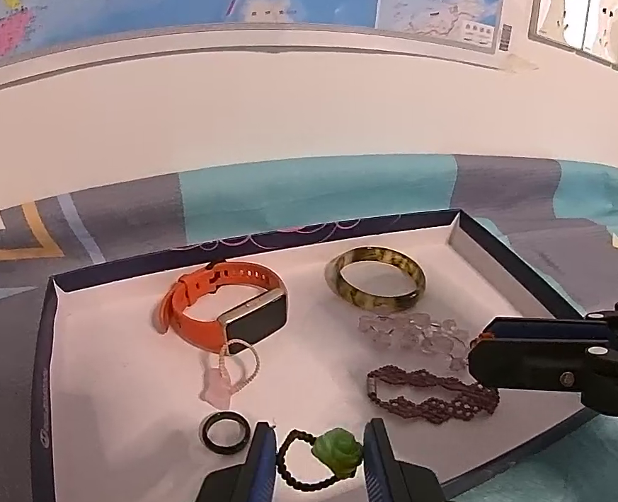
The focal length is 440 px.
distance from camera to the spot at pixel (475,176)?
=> 16.4 in
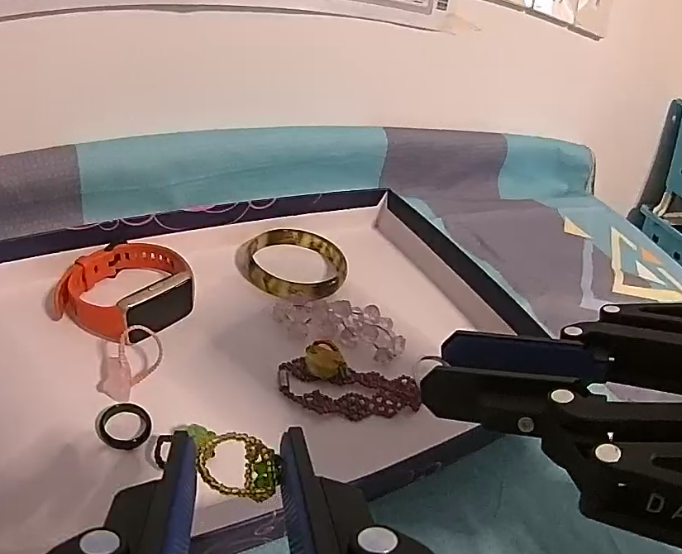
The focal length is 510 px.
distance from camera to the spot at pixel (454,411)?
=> 6.4 in
